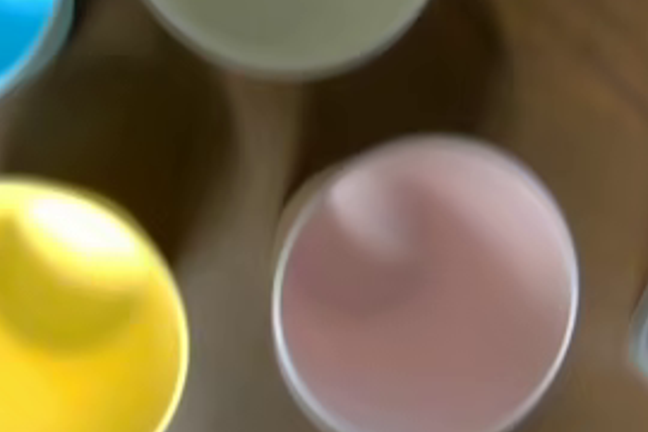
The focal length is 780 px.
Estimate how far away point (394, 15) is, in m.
0.186
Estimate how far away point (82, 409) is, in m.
0.218
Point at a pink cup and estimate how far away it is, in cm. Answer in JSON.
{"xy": [423, 279], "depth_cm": 26.6}
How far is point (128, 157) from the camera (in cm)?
26.0
